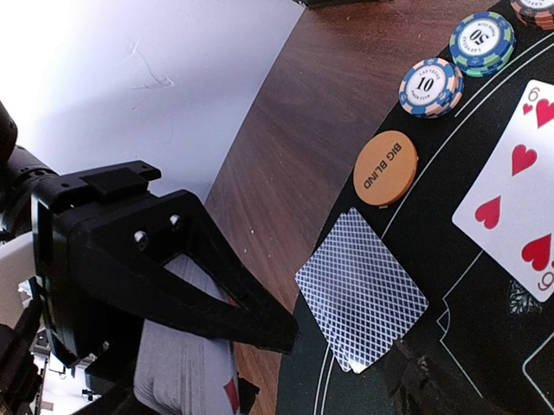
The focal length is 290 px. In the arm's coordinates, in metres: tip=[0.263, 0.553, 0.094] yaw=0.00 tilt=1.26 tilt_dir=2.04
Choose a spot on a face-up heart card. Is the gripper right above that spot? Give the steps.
Face-up heart card: pixel (505, 212)
Spot straight below the gripper: (286, 362)
Error right in the image: about 0.070 m
Error up in the image: about 0.048 m
Image right, in the arm's axes = (cos(yaw), sin(yaw)) = (cos(0.00), sin(0.00)) = (1.000, 0.000)
Image up, in the arm's axes = (-sin(yaw), cos(yaw)) = (0.000, 1.000)
Move = error right * image right + error up * image up = 0.070 * (1.000, 0.000) + 0.048 * (0.000, 1.000) = (0.070, 0.048) m
Target = tip + move = (0.263, 0.553) + (0.070, 0.048) = (0.333, 0.601) m
Distance to move = sqrt(0.070^2 + 0.048^2) = 0.085 m
Lined up (within 0.02 m)? 0.085 >= 0.02, so no
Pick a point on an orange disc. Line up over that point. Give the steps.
Orange disc: pixel (385, 168)
Spot straight below the gripper: (286, 362)
Error right in the image: about 0.018 m
Error up in the image: about 0.106 m
Image right, in the arm's axes = (cos(yaw), sin(yaw)) = (cos(0.00), sin(0.00)) = (1.000, 0.000)
Image up, in the arm's axes = (-sin(yaw), cos(yaw)) = (0.000, 1.000)
Move = error right * image right + error up * image up = 0.018 * (1.000, 0.000) + 0.106 * (0.000, 1.000) = (0.018, 0.106) m
Target = tip + move = (0.263, 0.553) + (0.018, 0.106) = (0.281, 0.659) m
Distance to move = sqrt(0.018^2 + 0.106^2) = 0.108 m
Lined up already (within 0.02 m)? 0.108 >= 0.02, so no
